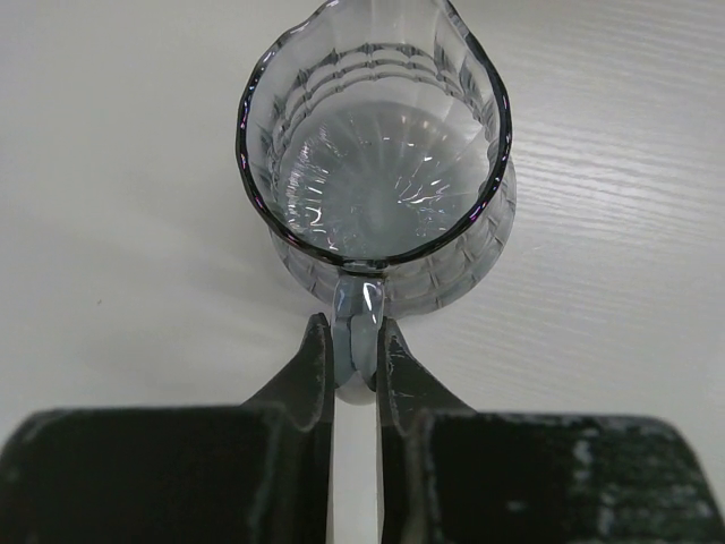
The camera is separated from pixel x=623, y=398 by 199 mm.
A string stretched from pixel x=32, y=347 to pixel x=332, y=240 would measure 174 mm.
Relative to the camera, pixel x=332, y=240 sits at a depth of 175 mm.
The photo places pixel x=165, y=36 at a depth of 228 mm.
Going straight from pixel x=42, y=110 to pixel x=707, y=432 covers 361 mm.
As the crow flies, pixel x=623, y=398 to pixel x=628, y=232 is 75 mm.
